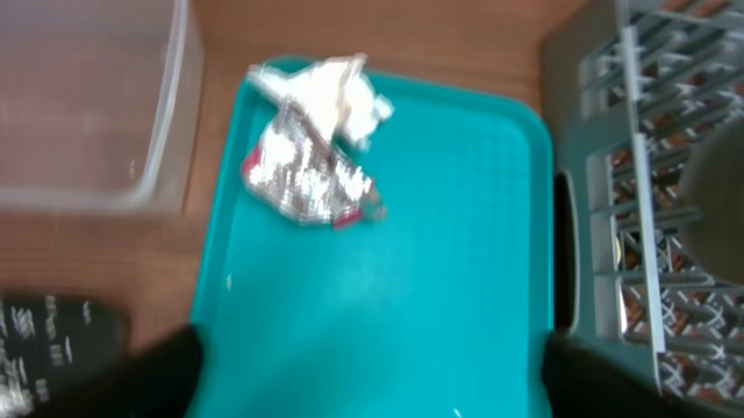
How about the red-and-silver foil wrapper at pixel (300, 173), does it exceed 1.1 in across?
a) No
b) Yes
b
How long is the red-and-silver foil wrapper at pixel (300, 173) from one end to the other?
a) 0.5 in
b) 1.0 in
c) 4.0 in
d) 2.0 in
c
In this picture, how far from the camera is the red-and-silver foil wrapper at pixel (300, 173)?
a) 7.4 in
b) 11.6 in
b
